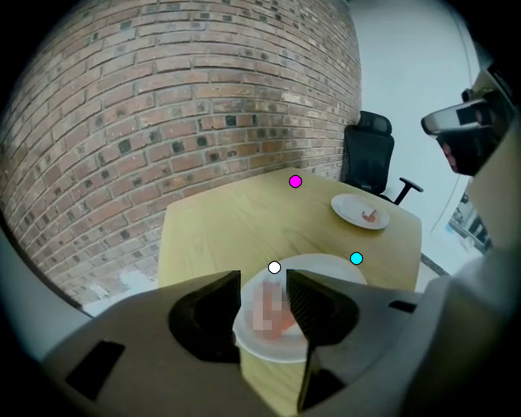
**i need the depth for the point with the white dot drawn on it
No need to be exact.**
7 in.

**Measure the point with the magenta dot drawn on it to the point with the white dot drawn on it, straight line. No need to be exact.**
15 in.

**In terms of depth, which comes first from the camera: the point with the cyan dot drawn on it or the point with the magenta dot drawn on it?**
The point with the cyan dot drawn on it.

